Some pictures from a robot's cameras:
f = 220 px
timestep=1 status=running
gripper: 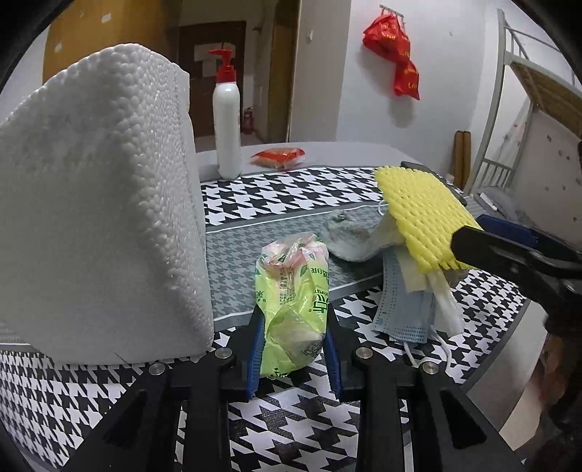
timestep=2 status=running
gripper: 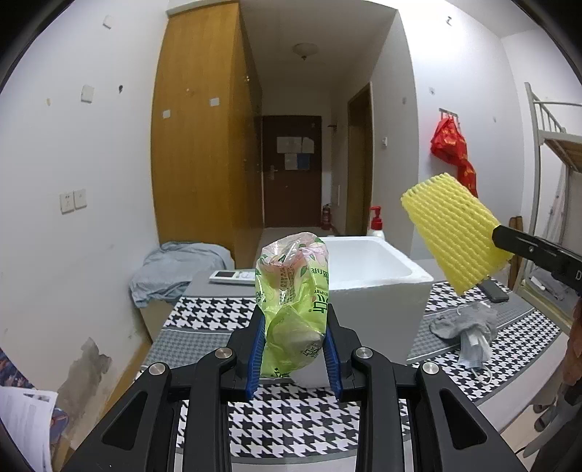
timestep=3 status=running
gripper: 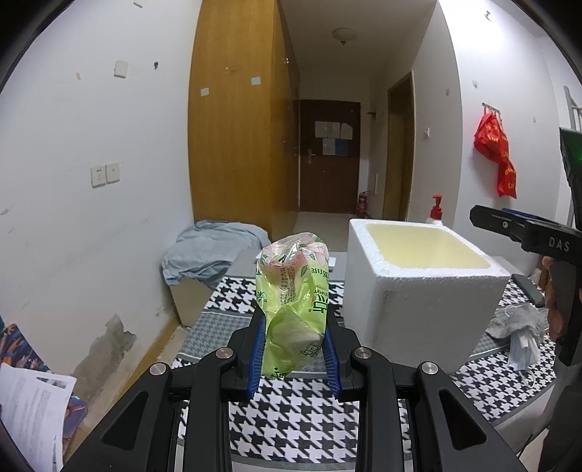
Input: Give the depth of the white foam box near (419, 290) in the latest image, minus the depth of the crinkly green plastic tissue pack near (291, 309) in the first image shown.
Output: 0.065 metres
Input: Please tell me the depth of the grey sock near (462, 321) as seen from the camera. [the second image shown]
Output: about 0.300 metres
